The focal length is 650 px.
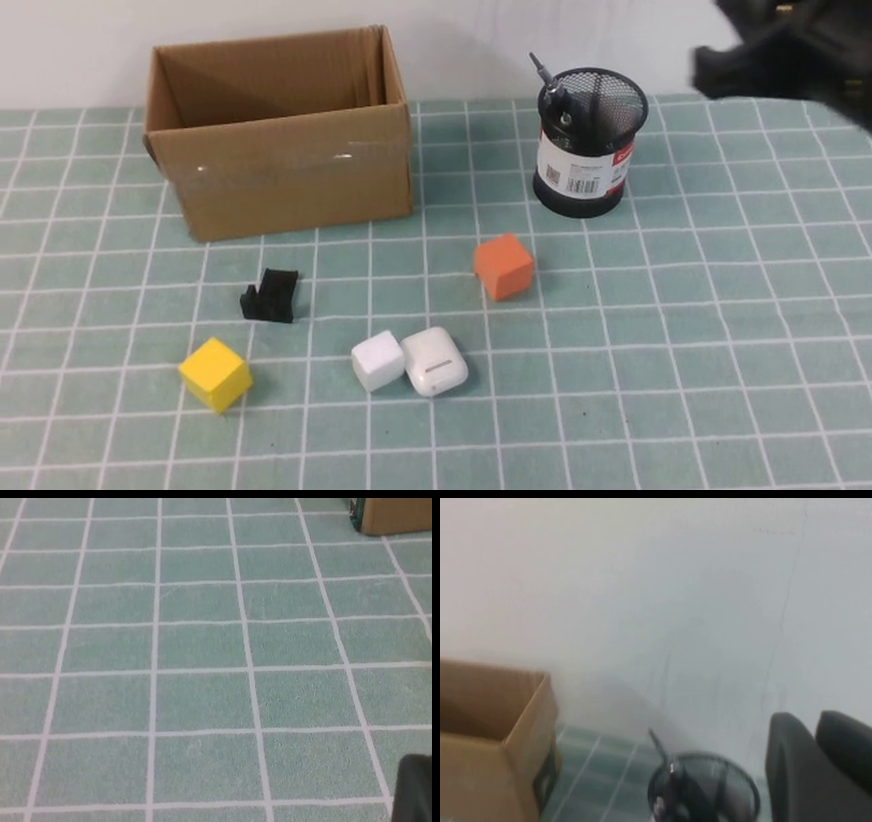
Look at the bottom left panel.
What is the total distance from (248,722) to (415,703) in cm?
7.9

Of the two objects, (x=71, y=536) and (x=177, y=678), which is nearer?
(x=177, y=678)

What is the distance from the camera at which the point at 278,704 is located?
30.7cm

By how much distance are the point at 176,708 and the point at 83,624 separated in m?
0.08

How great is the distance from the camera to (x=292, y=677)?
321mm

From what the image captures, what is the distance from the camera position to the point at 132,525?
43.2 cm

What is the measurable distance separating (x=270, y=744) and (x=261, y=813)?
0.04 metres

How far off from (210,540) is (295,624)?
9.8 centimetres

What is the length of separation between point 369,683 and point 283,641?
0.05 meters

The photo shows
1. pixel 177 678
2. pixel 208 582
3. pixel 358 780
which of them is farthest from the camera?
pixel 208 582

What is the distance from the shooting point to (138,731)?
0.960ft

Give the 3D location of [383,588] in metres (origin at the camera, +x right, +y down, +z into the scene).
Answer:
(0.096, -0.041, 0.378)

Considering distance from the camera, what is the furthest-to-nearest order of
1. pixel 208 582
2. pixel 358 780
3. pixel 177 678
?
pixel 208 582
pixel 177 678
pixel 358 780

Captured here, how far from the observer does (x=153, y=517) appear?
440 millimetres

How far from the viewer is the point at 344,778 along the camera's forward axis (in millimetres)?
274

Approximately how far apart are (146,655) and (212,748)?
0.07m

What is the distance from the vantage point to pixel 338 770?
0.908ft

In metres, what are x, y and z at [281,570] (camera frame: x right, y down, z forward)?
(0.039, -0.054, 0.392)

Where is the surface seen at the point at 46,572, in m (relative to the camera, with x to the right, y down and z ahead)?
(-0.102, -0.053, 0.390)

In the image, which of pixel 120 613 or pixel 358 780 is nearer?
pixel 358 780

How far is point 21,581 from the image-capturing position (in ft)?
1.26

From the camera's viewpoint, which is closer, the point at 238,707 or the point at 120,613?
the point at 238,707

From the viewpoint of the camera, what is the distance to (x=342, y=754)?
11.17 inches
